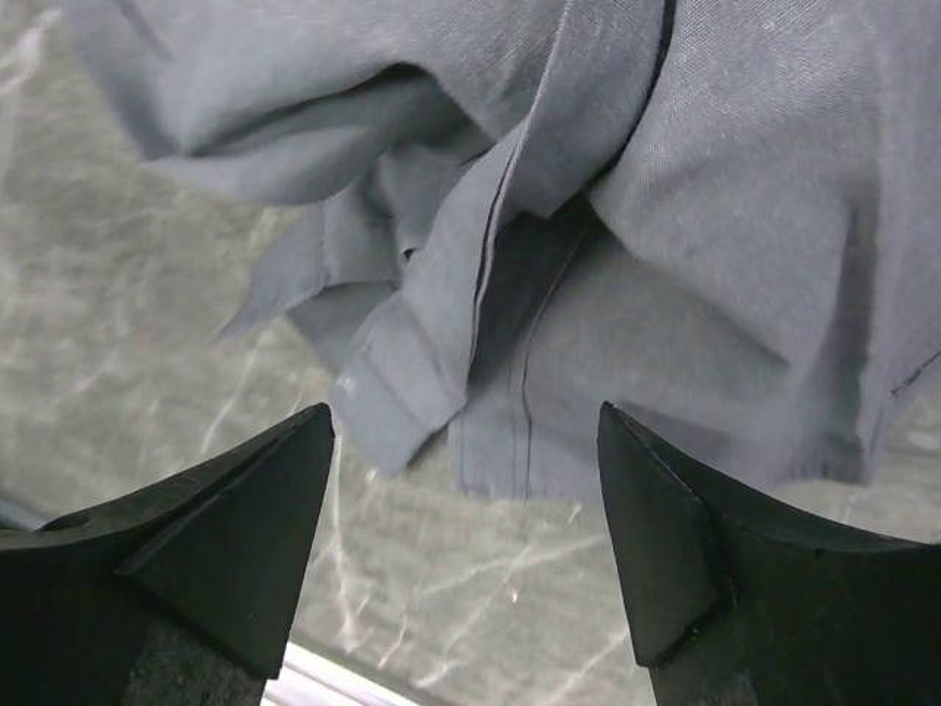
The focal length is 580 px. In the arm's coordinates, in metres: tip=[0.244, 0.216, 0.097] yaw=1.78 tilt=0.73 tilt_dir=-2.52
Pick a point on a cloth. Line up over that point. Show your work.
Cloth: at (655, 206)
Going straight down, the gripper lands at: (519, 374)
Error right in the image ≈ 0.044 m
Error up in the image ≈ 0.053 m
Image right, in the arm's axes = (cos(yaw), sin(yaw)) = (cos(1.78), sin(1.78)) = (-0.208, 0.978)
Image up, in the arm's axes = (-sin(yaw), cos(yaw)) = (-0.978, -0.208)
Move = error right · image right + error up · image up = 0.044 · (-0.208, 0.978) + 0.053 · (-0.978, -0.208) = (-0.061, 0.032) m
Target = tip + move = (0.244, 0.216) + (-0.061, 0.032) = (0.183, 0.248) m
Length of the move = √((-0.061)² + 0.032²) = 0.069 m
Lined up already (within 0.02 m)? 0.069 ≥ 0.02, so no
